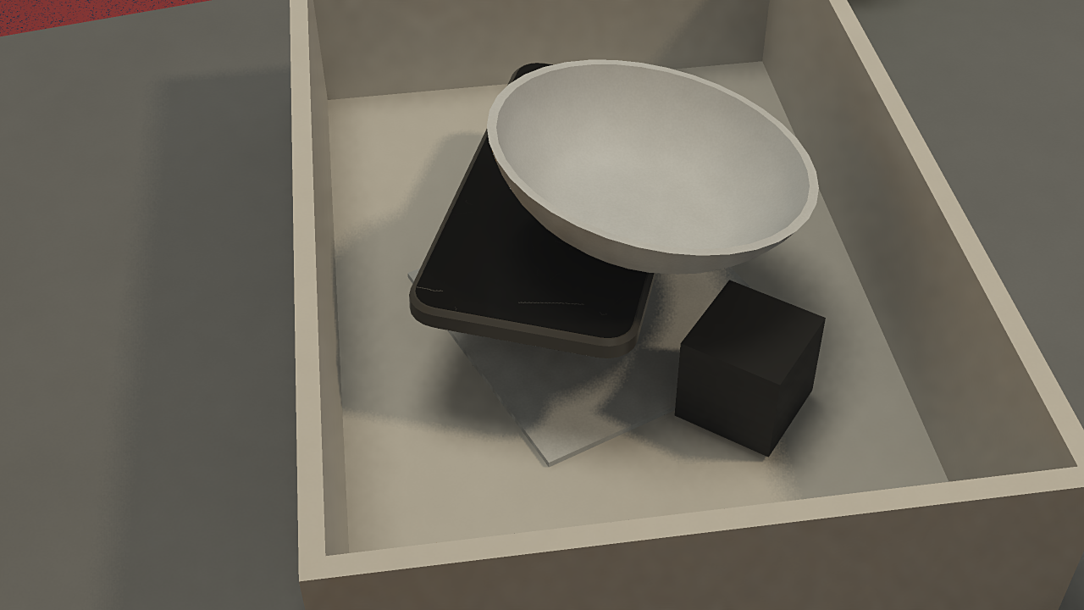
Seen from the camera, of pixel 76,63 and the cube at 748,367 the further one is pixel 76,63.
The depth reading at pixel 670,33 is 23 inches.
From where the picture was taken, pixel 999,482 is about 14 inches away.
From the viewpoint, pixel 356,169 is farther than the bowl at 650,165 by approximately 3 inches.
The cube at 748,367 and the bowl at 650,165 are 4 inches apart.
